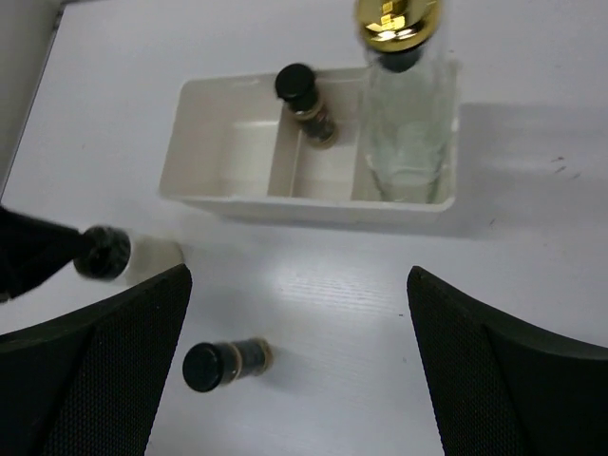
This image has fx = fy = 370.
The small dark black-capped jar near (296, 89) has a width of 3.3 centimetres.
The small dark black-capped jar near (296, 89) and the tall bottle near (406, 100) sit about 16.5 centimetres from each other.
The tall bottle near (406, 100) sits 20.1 centimetres from the camera.
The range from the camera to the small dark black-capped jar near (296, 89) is 34.2 centimetres.
